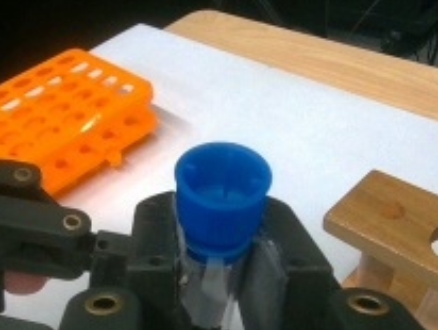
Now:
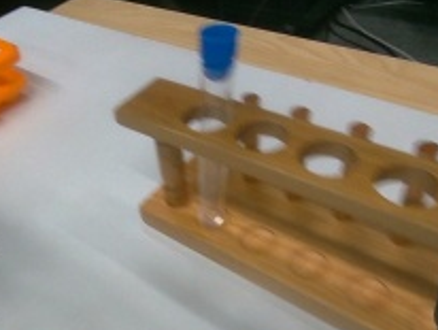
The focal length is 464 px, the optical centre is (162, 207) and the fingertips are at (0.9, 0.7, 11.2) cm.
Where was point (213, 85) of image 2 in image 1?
out of view
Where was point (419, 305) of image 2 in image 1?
out of view
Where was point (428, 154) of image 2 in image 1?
out of view
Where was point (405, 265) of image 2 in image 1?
out of view
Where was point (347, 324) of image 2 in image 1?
out of view
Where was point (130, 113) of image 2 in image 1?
[344, 222]
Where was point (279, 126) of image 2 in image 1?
out of view
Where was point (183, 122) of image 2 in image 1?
[430, 249]
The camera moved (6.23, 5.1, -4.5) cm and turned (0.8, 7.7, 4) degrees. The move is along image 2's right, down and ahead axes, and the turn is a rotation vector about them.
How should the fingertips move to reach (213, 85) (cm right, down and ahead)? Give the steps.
Match in image 1: out of view, so can't triangulate
Estimated depth ≈ 19.7 cm
Right of the camera = (x - centre x) · depth / focal length = (213 - 162) · 19.7 / 464 = 2.2 cm
Down from the camera = (y - centre y) · depth / focal length = (85 - 207) · 19.7 / 464 = -5.2 cm
From the fingertips = (right, down, depth) - fingertips = (2.2, -5.2, 19.7) - (0.9, 0.7, 11.2) = (1.3, -5.9, 8.5) cm
Between the fingers? no
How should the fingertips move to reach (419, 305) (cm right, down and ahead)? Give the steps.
Match in image 1: out of view, so can't triangulate
Estimated depth ≈ 20.9 cm
Right of the camera = (x - centre x) · depth / focal length = (419 - 162) · 20.9 / 464 = 11.6 cm
Down from the camera = (y - centre y) · depth / focal length = (305 - 207) · 20.9 / 464 = 4.4 cm
From the fingertips = (right, down, depth) - fingertips = (11.6, 4.4, 20.9) - (0.9, 0.7, 11.2) = (10.7, 3.7, 9.7) cm
Between the fingers? no
